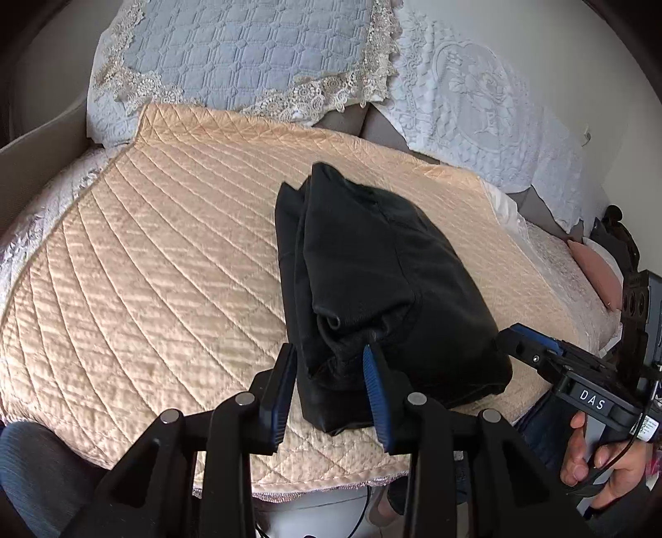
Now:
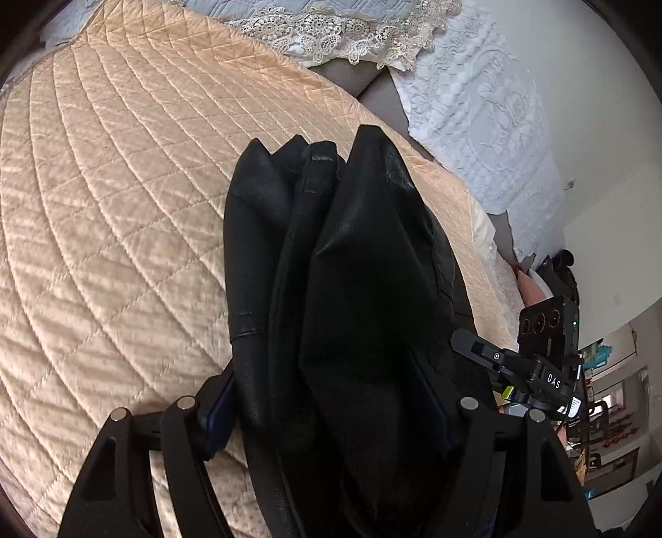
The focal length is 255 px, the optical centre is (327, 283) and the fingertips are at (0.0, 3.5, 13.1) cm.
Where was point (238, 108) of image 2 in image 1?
[271, 169]
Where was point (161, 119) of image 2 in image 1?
[227, 185]
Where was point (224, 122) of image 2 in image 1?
[264, 179]
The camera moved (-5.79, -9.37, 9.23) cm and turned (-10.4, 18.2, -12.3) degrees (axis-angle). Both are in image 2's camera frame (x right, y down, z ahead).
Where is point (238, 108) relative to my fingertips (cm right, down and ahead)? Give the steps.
Match in image 1: (271, 169)
Lens distortion: too large to triangulate
Depth: about 20.6 cm
Right of the camera: about -9.2 cm
Down from the camera: about -18.2 cm
Offset = (right, down, depth) - fingertips = (-9.2, -18.2, 20.6) - (0.0, 3.5, 13.1) = (-9.2, -21.7, 7.5) cm
Between the fingers? no
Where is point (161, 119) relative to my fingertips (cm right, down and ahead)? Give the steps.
Match in image 1: (227, 185)
Lens distortion: too large to triangulate
Depth: about 13.5 cm
Right of the camera: about -12.9 cm
Down from the camera: about -12.8 cm
Offset = (right, down, depth) - fingertips = (-12.9, -12.8, 13.5) - (0.0, 3.5, 13.1) = (-12.9, -16.3, 0.4) cm
Between the fingers? no
